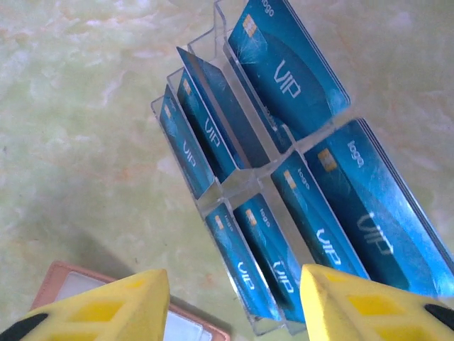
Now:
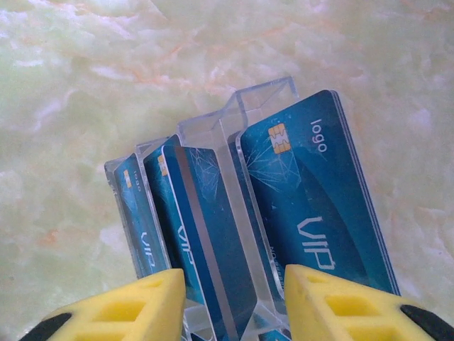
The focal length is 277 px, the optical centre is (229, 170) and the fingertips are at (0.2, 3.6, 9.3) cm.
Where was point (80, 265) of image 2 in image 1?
[147, 190]
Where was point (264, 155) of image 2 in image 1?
[245, 43]
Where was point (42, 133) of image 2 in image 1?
[109, 105]
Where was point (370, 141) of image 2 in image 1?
[357, 51]
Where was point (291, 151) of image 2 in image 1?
[257, 28]
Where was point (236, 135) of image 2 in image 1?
[226, 41]
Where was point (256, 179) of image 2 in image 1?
[245, 64]
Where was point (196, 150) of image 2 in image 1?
[204, 63]
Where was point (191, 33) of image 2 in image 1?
[196, 11]
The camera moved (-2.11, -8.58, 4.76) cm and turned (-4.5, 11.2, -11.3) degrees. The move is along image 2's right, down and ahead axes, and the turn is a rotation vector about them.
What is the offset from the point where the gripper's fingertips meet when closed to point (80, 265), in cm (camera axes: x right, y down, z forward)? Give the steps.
Same point in image 1: (147, 190)
Lens distortion: small
Without the rotation = (147, 190) rotated by (4.5, -11.2, 11.3) degrees = (84, 146)
Shift in y = 146 - 265 = -119 px
Pixels from centre = 146 - 170 = -24 px
Depth = (focal length · move down - pixels from centre · move ahead) / shift = (277 · (-8.58) - (-24) · 4.76) / (-119) = (-2376.66 - (-114.24)) / (-119) = -2262.42 / (-119) = 19.0 cm
Right of the camera = (x - centre x) · depth / focal length = (80 - 229) · 19.0 / 277 = -10.2 cm
Down from the camera = (y - centre y) · depth / focal length = (265 - 170) · 19.0 / 277 = 6.5 cm
Offset = (right, down, depth) - fingertips = (-10.2, 6.5, 19.0) - (0.2, 3.6, 9.3) = (-10.4, 2.9, 9.7) cm
Between the fingers? no
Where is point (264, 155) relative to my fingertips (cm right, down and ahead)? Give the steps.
Same point in image 1: (245, 43)
Lens distortion: small
Without the rotation = (245, 43) rotated by (4.5, -11.2, 11.3) degrees = (218, 16)
Shift in y = 16 - 155 = -139 px
Pixels from centre = 16 - 170 = -154 px
Depth = (focal length · move down - pixels from centre · move ahead) / shift = (277 · (-8.58) - (-154) · 4.76) / (-139) = (-2376.66 - (-733.04)) / (-139) = -1643.62 / (-139) = 11.8 cm
Right of the camera = (x - centre x) · depth / focal length = (264 - 229) · 11.8 / 277 = 1.5 cm
Down from the camera = (y - centre y) · depth / focal length = (155 - 170) · 11.8 / 277 = -0.6 cm
Offset = (right, down, depth) - fingertips = (1.5, -0.6, 11.8) - (0.2, 3.6, 9.3) = (1.3, -4.2, 2.5) cm
Between the fingers? no
